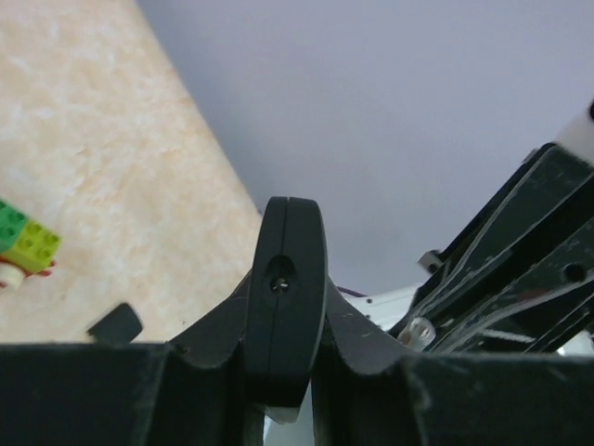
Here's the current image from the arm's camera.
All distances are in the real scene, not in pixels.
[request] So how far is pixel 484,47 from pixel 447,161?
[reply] Best guess: 18.9 centimetres.
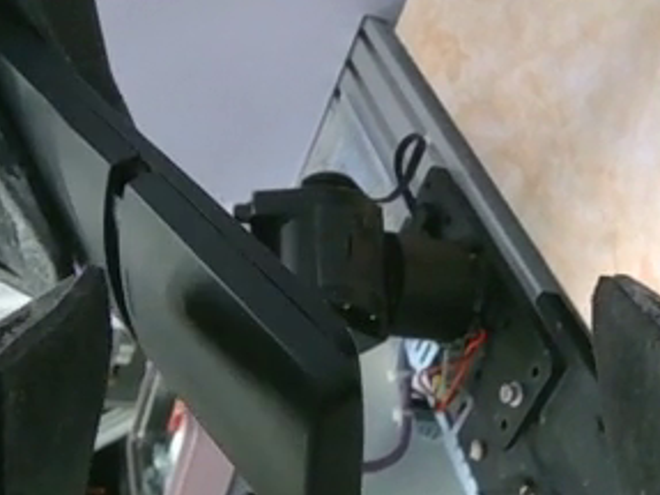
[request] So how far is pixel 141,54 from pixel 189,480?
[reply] Best guess: 40.0 centimetres.
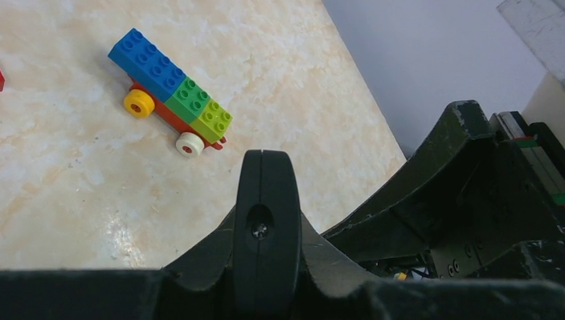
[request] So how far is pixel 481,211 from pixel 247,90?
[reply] Best guess: 36.6 centimetres.
